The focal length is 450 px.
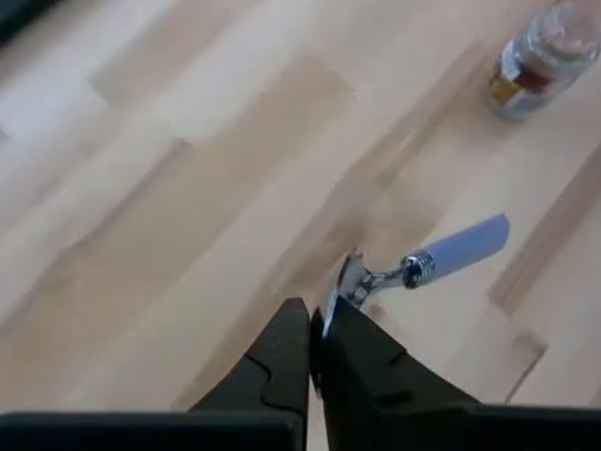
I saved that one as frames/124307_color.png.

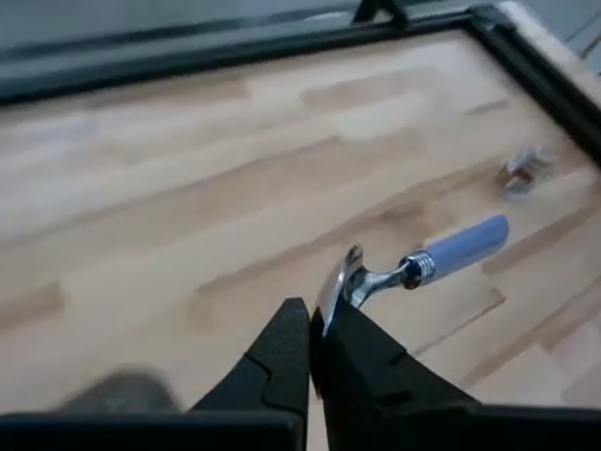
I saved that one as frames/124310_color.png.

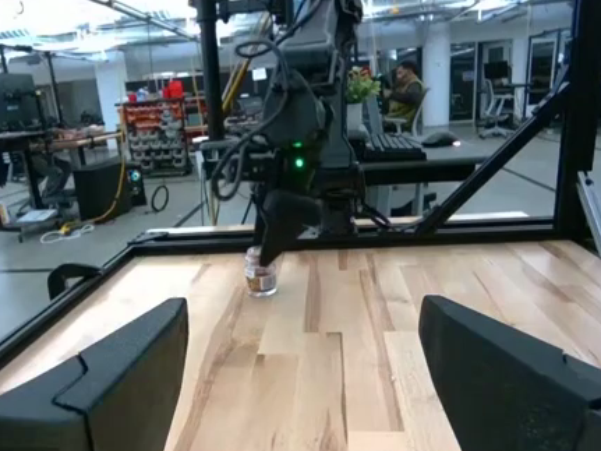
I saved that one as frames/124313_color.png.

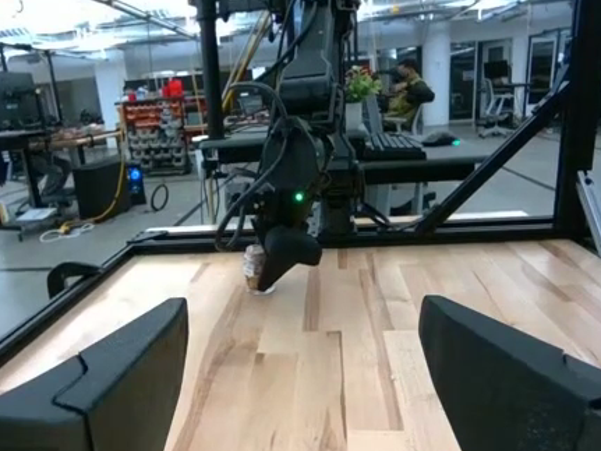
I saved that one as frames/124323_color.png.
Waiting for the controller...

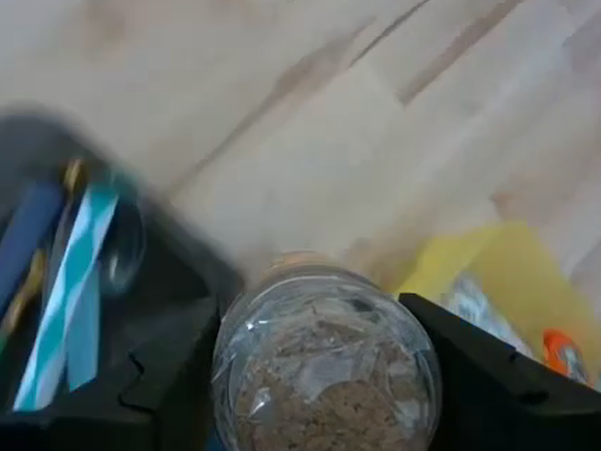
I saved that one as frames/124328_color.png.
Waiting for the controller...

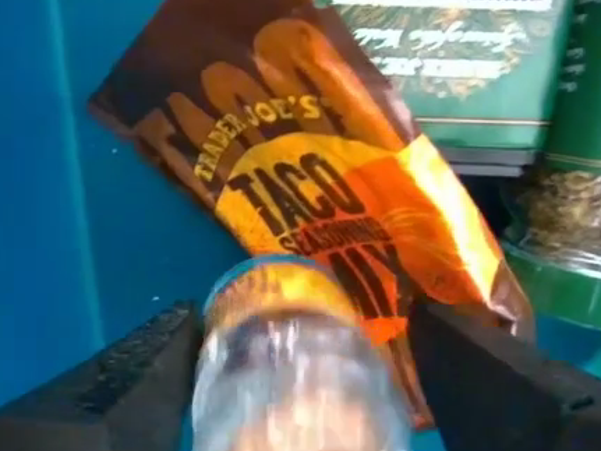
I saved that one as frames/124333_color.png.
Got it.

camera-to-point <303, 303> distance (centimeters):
9.0
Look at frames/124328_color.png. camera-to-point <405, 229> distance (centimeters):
31.1
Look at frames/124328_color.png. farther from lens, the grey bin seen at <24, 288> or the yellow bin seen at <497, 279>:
yellow bin
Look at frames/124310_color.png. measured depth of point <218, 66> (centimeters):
50.4
